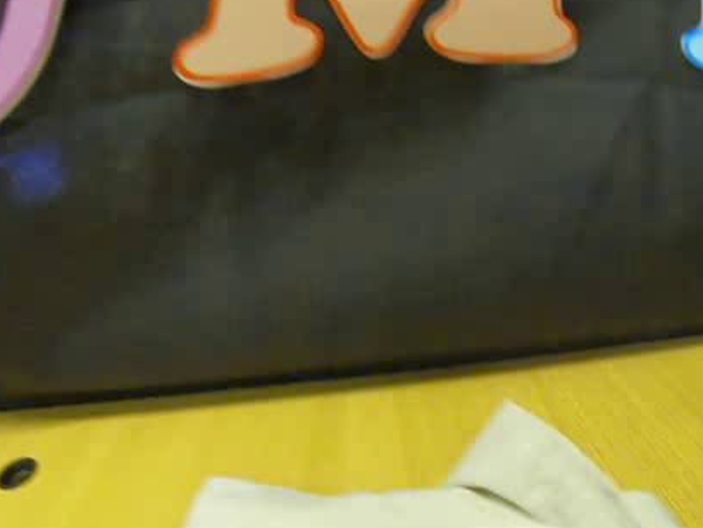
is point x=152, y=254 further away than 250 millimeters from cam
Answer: yes
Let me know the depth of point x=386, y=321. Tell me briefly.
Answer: 499 millimeters or so.
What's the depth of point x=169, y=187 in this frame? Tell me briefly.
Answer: Close to 434 millimeters.
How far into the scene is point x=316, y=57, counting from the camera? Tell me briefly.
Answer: It's 412 millimeters away.
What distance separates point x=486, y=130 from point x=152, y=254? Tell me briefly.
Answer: About 302 millimeters, straight-line.
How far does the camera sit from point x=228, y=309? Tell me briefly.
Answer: It's 483 millimeters away.
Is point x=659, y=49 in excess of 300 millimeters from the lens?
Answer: yes
